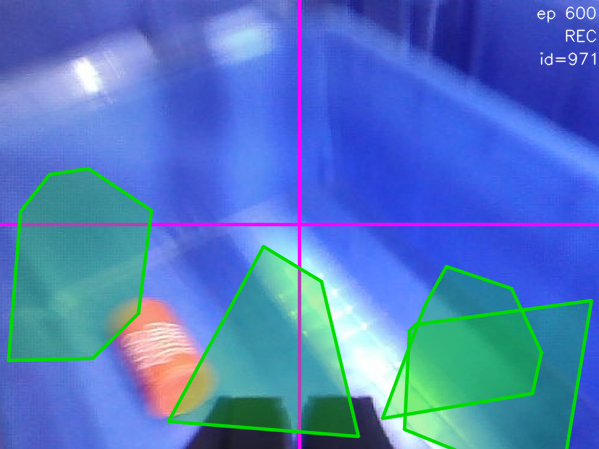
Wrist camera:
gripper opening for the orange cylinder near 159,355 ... 1.9 inches
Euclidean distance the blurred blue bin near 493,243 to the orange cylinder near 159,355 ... 9.7 inches
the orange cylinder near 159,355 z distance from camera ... 16.8 inches
